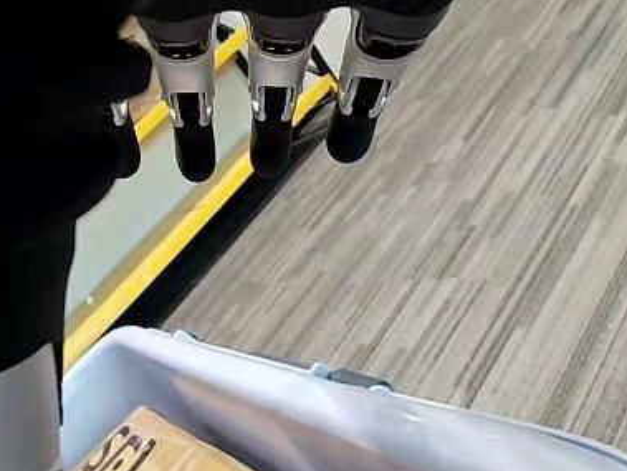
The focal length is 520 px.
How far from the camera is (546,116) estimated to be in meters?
1.067

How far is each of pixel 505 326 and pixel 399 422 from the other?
66.9cm

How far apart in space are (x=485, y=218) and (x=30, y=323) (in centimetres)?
95.5

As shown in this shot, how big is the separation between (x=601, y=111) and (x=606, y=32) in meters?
0.278

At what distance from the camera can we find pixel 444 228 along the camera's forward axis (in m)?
1.001

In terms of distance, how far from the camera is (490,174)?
1.038 metres

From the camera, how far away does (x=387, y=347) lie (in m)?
0.857

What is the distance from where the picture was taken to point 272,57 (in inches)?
5.65

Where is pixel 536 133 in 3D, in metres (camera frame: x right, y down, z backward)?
(0.413, -0.190, -1.048)

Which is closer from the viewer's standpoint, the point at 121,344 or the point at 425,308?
the point at 121,344

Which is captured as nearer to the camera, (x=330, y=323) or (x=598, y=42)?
(x=330, y=323)

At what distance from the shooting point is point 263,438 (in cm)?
21.4

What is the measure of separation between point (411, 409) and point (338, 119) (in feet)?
0.291

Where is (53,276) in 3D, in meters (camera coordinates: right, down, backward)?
(-0.031, 0.005, -0.059)

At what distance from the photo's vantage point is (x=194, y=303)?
1.451 metres

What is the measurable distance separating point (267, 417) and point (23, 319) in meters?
0.158

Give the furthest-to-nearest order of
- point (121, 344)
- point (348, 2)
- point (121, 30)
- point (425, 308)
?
point (425, 308) → point (121, 344) → point (348, 2) → point (121, 30)

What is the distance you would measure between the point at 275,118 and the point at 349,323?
2.693 feet

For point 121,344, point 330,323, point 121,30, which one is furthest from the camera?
point 330,323

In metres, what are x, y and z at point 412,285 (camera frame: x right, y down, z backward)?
(0.173, 0.088, -0.938)

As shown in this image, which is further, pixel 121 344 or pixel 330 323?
pixel 330 323

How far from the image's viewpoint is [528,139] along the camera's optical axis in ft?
3.429

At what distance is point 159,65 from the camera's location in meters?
0.141
